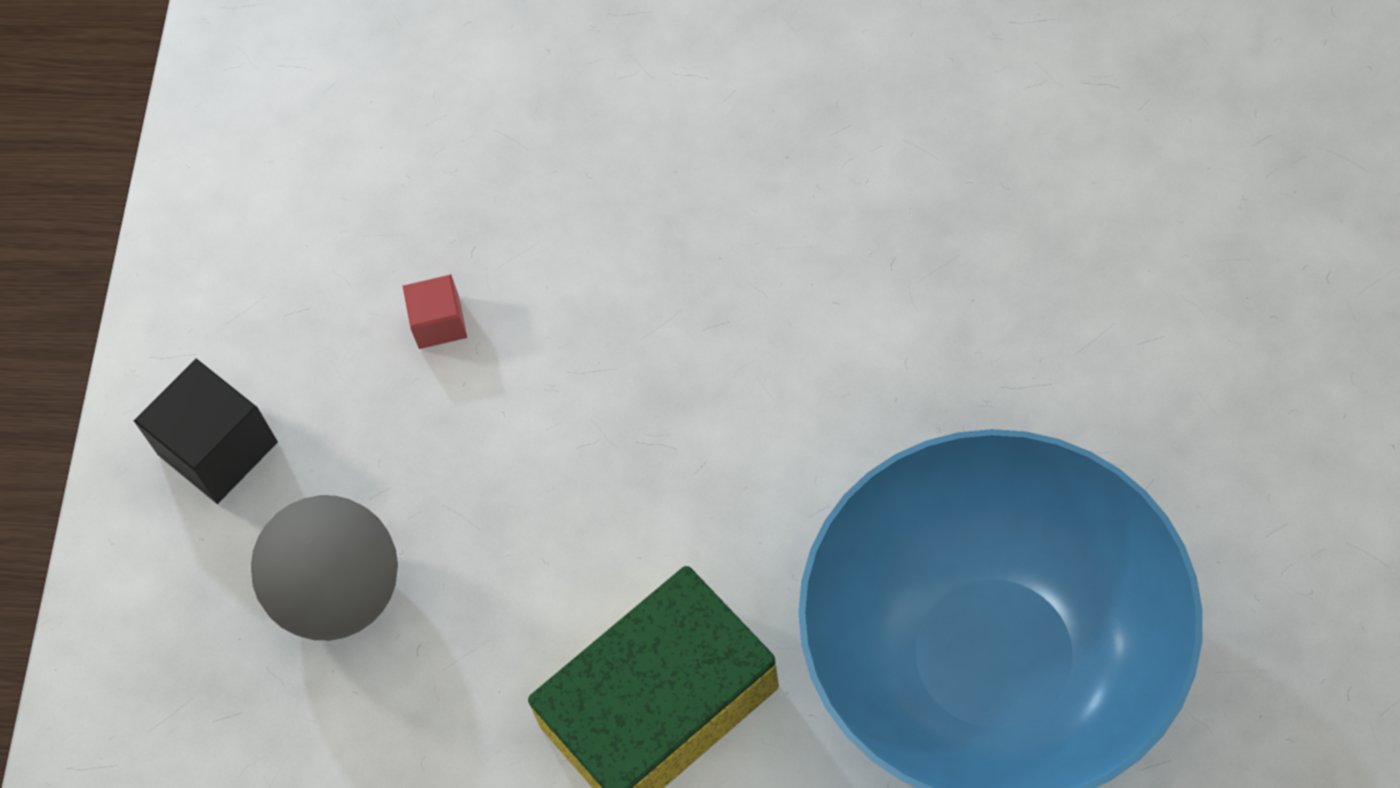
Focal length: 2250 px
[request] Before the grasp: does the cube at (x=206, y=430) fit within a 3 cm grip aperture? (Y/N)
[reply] N.
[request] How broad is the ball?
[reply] 6.5 cm.
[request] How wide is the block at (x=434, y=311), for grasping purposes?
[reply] 2.6 cm.
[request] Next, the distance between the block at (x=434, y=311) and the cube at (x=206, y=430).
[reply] 12.4 cm.
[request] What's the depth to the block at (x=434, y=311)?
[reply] 109.9 cm.
